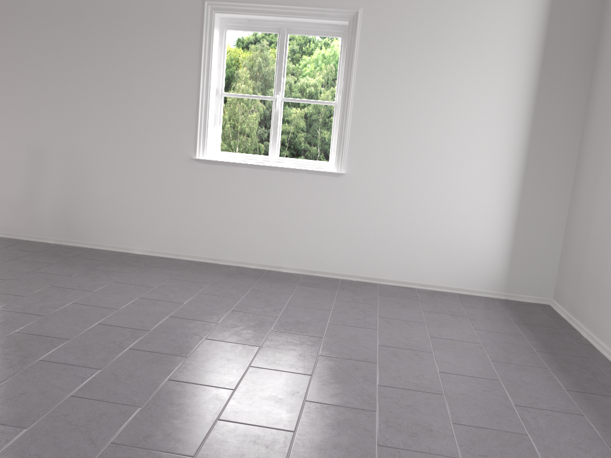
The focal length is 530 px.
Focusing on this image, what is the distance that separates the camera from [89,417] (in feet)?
6.43

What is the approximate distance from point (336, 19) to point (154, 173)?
1904 mm

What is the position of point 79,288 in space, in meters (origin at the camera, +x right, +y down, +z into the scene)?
(-1.47, 0.39, 3.45)

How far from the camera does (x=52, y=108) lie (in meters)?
4.43

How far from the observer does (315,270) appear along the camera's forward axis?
433 cm

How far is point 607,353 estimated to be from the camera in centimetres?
308

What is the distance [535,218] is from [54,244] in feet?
13.0

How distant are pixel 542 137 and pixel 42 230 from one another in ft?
13.7

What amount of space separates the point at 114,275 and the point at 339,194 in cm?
180

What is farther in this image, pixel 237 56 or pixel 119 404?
pixel 237 56

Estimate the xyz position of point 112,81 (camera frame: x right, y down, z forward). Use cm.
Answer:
(-158, -120, 432)

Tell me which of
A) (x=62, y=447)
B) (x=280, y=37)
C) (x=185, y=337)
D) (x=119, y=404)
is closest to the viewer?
(x=62, y=447)

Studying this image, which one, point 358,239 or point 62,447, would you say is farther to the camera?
point 358,239

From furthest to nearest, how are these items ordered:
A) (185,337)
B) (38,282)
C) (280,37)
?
(280,37), (38,282), (185,337)

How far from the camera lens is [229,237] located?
14.4 feet

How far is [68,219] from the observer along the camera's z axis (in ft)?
15.0

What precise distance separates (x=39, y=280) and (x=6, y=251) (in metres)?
0.89

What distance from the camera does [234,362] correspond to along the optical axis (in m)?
2.54

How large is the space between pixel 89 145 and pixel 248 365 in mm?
2798

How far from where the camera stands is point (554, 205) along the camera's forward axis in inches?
157

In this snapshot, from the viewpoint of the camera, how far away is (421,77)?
399 cm

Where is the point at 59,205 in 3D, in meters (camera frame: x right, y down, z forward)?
(-2.11, -0.20, 4.56)
